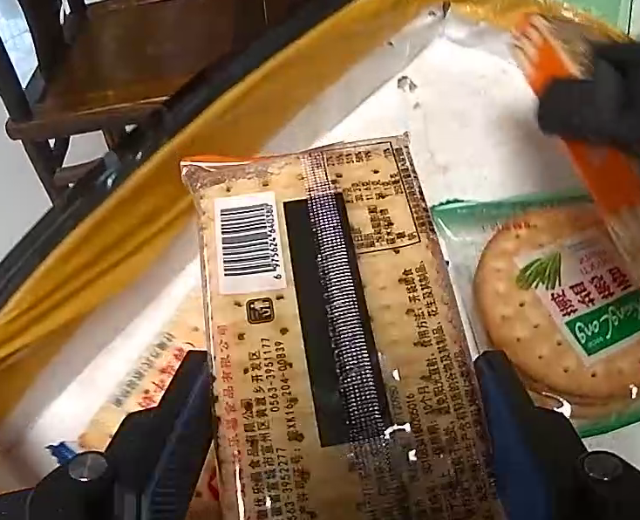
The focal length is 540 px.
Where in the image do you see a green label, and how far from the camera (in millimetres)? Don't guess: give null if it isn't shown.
column 581, row 320, 146 millimeters
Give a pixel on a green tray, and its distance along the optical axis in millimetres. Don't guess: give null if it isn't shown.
null
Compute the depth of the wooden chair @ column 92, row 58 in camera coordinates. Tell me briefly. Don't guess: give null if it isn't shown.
793 millimeters, roughly.
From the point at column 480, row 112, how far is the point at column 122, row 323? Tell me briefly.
Around 174 millimeters, point to point.
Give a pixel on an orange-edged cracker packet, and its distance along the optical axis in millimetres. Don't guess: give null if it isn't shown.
column 343, row 347, 115 millimeters
